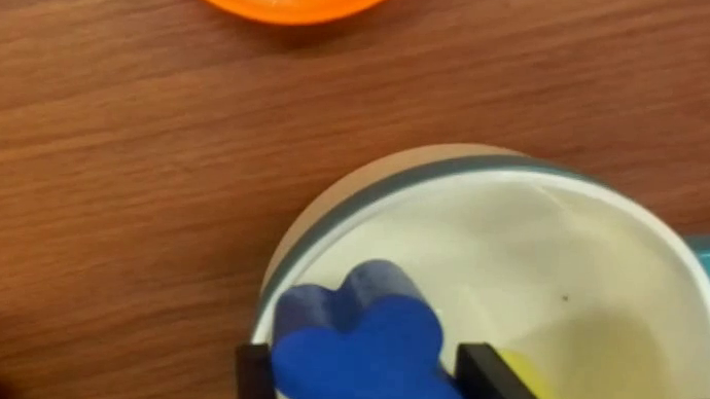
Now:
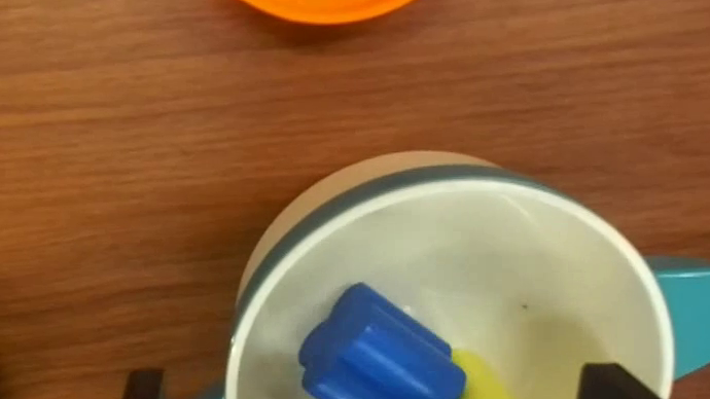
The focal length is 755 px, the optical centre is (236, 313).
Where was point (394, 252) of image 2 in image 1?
[415, 253]
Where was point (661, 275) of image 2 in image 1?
[704, 254]
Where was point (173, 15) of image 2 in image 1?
[162, 32]
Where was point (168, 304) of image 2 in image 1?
[187, 326]
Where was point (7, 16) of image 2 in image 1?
out of view
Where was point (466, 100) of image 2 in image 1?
[477, 86]
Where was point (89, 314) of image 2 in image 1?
[109, 342]
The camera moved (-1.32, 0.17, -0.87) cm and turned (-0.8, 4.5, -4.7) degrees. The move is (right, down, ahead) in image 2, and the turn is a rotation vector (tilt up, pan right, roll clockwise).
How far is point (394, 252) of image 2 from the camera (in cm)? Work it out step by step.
Match in image 1: (415, 253)
Lens distortion: small
Corrected for the turn = (415, 253) rotated by (0.8, -4.5, 4.7) degrees = (358, 256)
Parallax in x = 358 - 394 = -36 px
Pixels from centre = 358 - 236 = 122 px
Depth = (focal length * move right - pixels from centre * move ahead) / parallax = (755 * (-1.32) - 122 * (-0.87)) / (-36) = (-996.6 - (-106.14)) / (-36) = -890.46 / (-36) = 24.7 cm
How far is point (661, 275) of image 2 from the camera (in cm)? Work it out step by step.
Match in image 1: (704, 254)
Lens distortion: small
Corrected for the turn = (704, 254) rotated by (0.8, -4.5, 4.7) degrees = (629, 281)
Parallax in x = 629 - 661 = -32 px
Pixels from centre = 629 - 236 = 393 px
Depth = (focal length * move right - pixels from centre * move ahead) / parallax = (755 * (-1.32) - 393 * (-0.87)) / (-32) = (-996.6 - (-341.91)) / (-32) = -654.69 / (-32) = 20.5 cm
